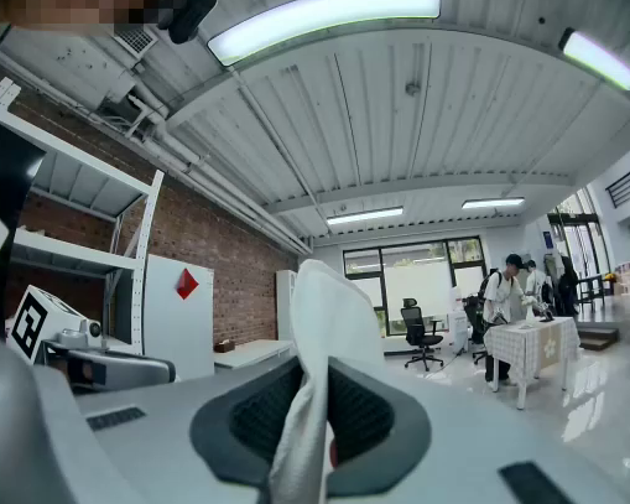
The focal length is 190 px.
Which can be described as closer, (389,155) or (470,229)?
(389,155)

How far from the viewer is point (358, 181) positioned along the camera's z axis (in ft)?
7.57

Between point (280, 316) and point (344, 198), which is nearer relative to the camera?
point (344, 198)

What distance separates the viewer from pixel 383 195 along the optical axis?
230.7 cm

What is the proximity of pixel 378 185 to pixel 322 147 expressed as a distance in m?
0.91

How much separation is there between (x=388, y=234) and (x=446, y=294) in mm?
1771

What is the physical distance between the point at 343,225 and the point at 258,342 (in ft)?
8.42

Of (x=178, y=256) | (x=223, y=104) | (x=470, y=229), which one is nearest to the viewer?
(x=223, y=104)

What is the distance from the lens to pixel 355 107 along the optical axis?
53.44 inches

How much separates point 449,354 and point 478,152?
3135 mm

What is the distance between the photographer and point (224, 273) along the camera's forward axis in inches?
80.40

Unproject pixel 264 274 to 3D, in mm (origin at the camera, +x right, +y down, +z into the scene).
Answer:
(-791, 341, 2821)

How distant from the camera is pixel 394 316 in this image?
11.607 ft

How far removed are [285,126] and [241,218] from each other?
135.3 cm

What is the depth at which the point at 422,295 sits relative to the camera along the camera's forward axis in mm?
3475

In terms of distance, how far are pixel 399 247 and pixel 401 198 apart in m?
1.48

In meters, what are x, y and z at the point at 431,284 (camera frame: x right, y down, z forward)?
(2.453, 0.650, 3.483)

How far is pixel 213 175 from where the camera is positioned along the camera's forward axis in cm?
152.7

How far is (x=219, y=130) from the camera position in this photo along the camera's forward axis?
148.9cm

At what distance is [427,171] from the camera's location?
6.821 feet

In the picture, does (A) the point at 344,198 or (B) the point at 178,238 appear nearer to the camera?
(B) the point at 178,238

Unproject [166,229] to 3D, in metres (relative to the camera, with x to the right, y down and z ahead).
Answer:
(-1.296, -0.215, 1.388)

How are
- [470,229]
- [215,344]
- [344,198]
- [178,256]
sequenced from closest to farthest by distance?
[178,256] → [215,344] → [344,198] → [470,229]
